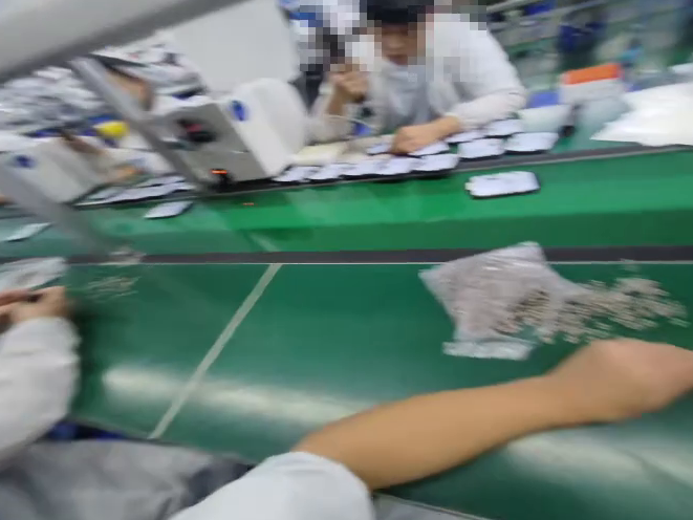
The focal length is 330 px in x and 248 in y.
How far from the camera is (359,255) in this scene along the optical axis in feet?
4.24

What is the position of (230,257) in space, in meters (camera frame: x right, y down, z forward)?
(-0.436, -0.013, 1.329)

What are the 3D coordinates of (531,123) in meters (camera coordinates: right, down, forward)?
(0.463, -0.452, 0.768)

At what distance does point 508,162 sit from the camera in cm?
67.8

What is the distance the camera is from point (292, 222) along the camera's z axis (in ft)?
3.77

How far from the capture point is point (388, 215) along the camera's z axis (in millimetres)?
1113

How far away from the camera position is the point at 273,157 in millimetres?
927

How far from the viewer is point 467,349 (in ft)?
1.25

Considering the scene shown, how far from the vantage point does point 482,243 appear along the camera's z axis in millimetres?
1167

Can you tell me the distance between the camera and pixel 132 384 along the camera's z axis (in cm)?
61.4

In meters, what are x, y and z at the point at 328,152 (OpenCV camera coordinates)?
(-0.049, -0.424, 0.986)

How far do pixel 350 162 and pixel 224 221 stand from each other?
52.6cm

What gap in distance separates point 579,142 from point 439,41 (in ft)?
1.86

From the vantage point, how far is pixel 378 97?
0.93 metres
